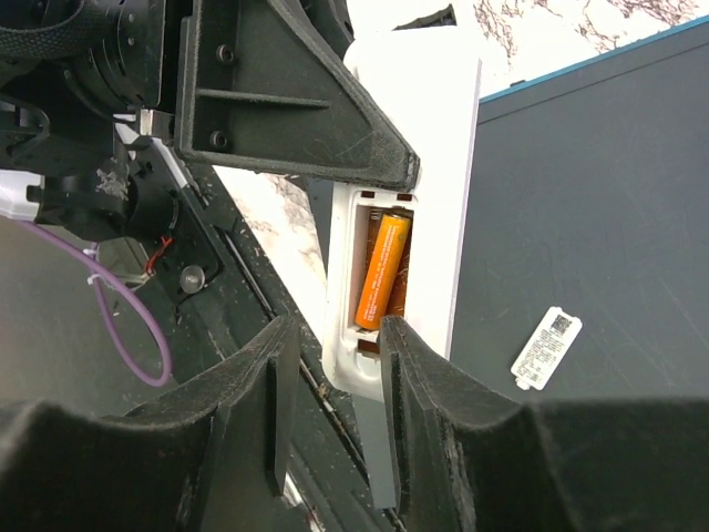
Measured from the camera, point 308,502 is 39.2 cm away.
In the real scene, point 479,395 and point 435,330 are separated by 7.1 cm, point to point.
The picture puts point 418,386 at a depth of 8.4 cm.
